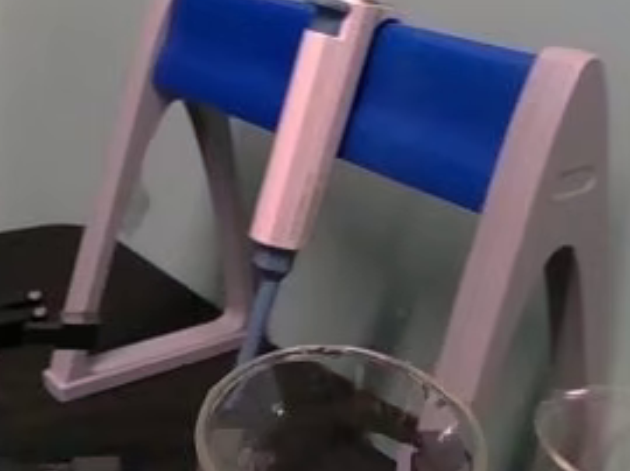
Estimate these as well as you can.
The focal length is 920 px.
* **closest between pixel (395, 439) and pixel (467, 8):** Pixel (395, 439)
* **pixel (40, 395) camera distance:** 59cm
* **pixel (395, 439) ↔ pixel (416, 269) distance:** 40cm
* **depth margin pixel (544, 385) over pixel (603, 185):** 12cm
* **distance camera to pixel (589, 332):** 43cm
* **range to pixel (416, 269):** 57cm
